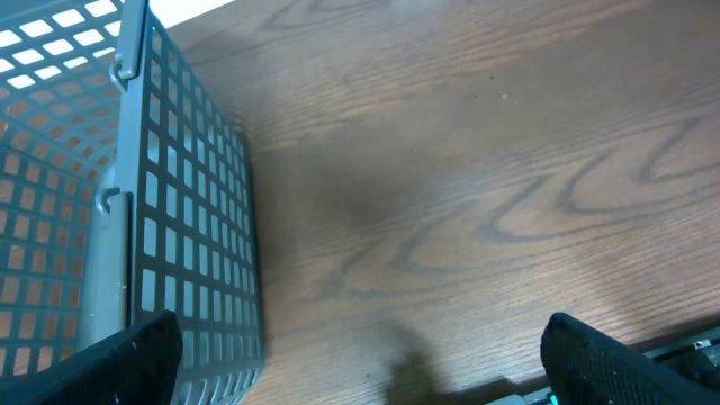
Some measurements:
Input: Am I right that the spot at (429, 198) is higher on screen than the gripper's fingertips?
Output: yes
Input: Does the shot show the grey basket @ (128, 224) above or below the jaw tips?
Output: above
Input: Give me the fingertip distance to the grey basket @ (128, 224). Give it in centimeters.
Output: 17.0
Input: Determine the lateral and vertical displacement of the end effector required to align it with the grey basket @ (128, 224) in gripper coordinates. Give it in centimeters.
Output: 13.0 to the left, 2.8 down
